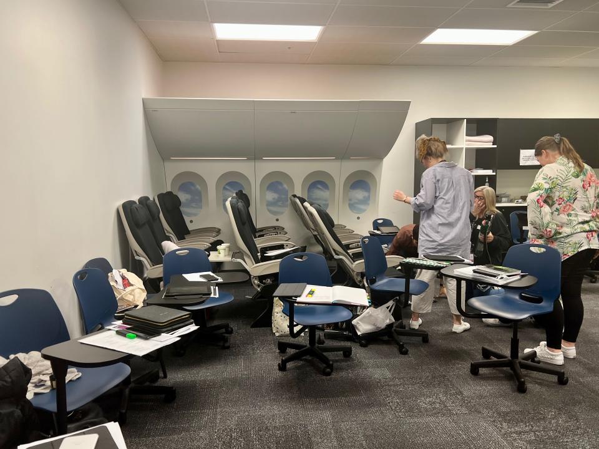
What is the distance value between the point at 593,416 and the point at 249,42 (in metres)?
5.15

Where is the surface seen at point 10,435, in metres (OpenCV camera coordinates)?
(-1.11, 0.81, 1.58)

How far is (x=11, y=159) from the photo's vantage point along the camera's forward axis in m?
2.20

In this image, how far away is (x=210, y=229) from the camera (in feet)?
18.6

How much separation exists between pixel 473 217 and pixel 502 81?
351 cm

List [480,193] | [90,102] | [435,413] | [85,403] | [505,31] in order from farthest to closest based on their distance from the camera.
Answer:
[505,31], [480,193], [90,102], [435,413], [85,403]

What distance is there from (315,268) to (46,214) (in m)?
1.90

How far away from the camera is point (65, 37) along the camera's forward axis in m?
2.84

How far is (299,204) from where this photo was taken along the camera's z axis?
5.16 meters

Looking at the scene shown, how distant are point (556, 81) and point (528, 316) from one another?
5901 mm

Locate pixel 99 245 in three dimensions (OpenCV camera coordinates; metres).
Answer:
(-1.65, 0.17, 3.39)

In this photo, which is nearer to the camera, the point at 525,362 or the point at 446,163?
the point at 525,362

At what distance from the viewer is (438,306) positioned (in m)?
4.50

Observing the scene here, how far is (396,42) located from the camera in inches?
213

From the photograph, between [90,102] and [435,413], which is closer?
[435,413]

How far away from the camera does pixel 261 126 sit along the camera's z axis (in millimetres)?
5262

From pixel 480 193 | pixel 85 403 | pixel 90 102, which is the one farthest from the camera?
pixel 480 193

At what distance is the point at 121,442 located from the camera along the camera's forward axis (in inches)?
50.1

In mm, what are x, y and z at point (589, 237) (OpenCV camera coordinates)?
(2062, 95, 2928)

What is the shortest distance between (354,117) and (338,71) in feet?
5.54

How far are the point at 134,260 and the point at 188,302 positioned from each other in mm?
2075

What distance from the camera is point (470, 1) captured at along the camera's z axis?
412 cm

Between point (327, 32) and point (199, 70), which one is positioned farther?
point (199, 70)
